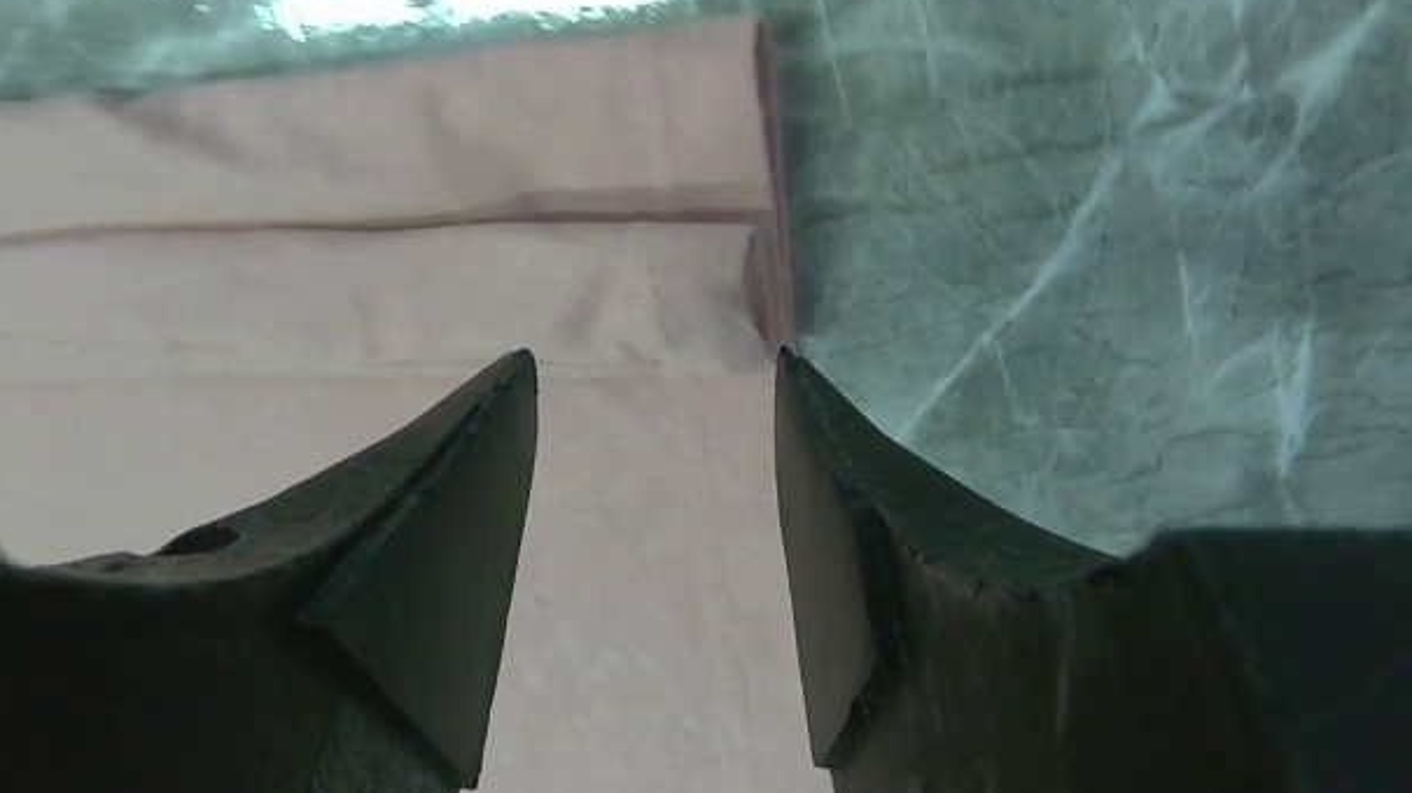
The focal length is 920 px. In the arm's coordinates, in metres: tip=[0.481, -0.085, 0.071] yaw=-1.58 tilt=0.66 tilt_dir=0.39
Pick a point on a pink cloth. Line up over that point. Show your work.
Pink cloth: at (201, 290)
Where the gripper would land: (709, 308)
Gap right in the image ~ -0.137 m
Gap up in the image ~ -0.013 m
Image right, in the arm's axes = (cos(yaw), sin(yaw)) = (cos(-1.58), sin(-1.58)) = (-0.009, -1.000)
Image up, in the arm's axes = (-sin(yaw), cos(yaw)) = (1.000, -0.009)
Move = gap right * image right + gap up * image up = -0.137 * (-0.009, -1.000) + (-0.013) * (1.000, -0.009) = (-0.012, 0.137) m
Target = tip + move = (0.481, -0.085) + (-0.012, 0.137) = (0.469, 0.052) m
Length of the move = sqrt((-0.012)**2 + 0.137**2) = 0.138 m
Lined up already (within 0.02 m)? 0.138 >= 0.02, so no
